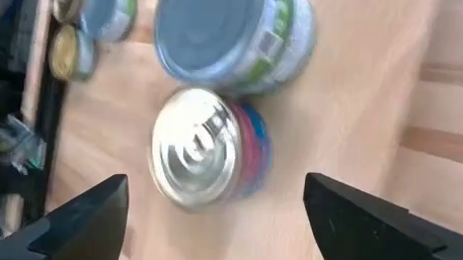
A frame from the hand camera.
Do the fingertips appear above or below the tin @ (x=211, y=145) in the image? Below.
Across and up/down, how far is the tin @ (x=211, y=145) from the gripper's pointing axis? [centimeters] 0.4 cm to the right / 2.8 cm down.
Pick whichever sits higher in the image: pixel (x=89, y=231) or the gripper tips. The gripper tips.
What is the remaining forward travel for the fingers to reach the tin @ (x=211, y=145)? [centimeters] 10.2 cm.
